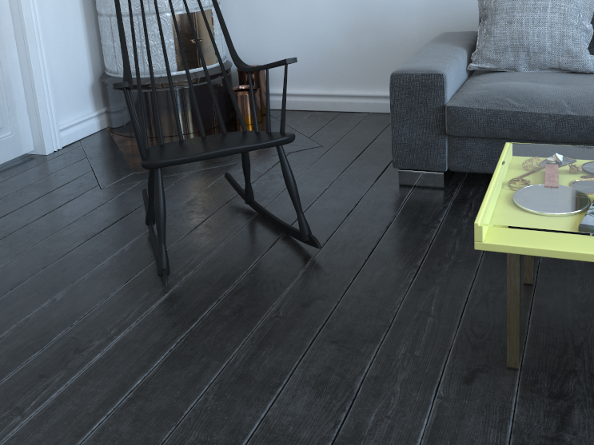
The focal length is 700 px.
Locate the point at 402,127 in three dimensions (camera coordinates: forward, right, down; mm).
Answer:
(2798, 423, -378)

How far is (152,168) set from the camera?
2.17 meters

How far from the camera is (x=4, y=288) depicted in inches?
91.5

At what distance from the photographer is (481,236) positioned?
157 centimetres

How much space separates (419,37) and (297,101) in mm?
836

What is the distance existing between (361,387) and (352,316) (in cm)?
31

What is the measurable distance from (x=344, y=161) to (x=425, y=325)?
1.42 metres

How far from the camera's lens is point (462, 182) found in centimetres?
291

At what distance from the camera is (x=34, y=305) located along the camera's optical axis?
7.24 feet

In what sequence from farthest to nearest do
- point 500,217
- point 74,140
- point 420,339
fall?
1. point 500,217
2. point 74,140
3. point 420,339

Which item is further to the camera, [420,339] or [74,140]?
[74,140]

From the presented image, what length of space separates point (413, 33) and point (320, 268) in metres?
1.97

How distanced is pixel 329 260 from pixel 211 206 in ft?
2.32

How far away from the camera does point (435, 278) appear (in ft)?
7.18

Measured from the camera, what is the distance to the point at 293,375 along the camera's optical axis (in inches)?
70.7

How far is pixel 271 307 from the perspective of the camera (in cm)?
210

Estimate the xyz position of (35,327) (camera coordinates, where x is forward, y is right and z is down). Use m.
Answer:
(2.09, -0.75, 0.30)

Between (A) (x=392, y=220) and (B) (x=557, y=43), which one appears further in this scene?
(B) (x=557, y=43)

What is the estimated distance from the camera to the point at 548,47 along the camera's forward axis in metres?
2.88

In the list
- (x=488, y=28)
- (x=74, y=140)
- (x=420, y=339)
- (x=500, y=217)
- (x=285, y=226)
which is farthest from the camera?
(x=500, y=217)

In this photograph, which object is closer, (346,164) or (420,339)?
(420,339)

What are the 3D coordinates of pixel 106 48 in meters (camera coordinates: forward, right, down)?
(3.82, -1.06, -0.97)

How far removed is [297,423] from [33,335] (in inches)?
33.9
